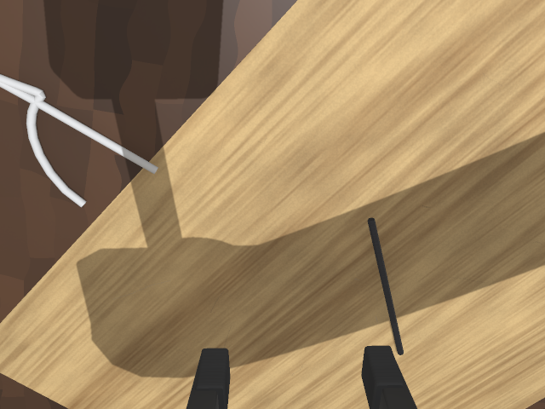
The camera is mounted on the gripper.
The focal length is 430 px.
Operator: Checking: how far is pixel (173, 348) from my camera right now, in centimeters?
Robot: 21
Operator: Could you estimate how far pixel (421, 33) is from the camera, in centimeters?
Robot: 15
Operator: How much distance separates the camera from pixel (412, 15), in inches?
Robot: 6
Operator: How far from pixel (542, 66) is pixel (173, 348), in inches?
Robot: 8
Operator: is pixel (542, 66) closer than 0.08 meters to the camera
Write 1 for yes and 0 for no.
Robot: 0
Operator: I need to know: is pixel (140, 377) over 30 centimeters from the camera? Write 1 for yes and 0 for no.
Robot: 0
